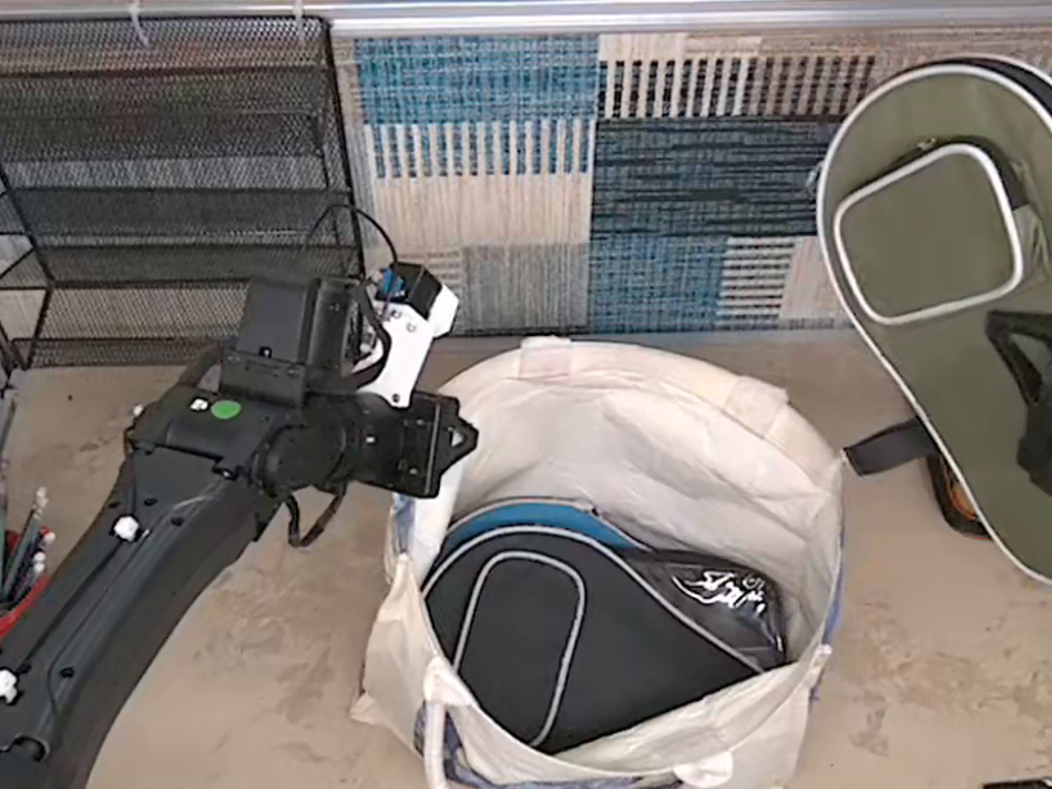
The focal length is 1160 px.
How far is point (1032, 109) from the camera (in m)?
0.53
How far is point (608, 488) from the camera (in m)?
0.96
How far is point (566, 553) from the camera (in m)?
0.88
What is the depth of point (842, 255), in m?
0.68
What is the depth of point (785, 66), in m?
1.03
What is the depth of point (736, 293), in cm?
124.1
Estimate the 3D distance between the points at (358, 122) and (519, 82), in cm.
15.3
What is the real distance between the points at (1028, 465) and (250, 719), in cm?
65.7
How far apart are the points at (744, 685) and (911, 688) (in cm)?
29.4
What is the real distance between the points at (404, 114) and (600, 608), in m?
0.49
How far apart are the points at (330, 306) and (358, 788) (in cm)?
43.2
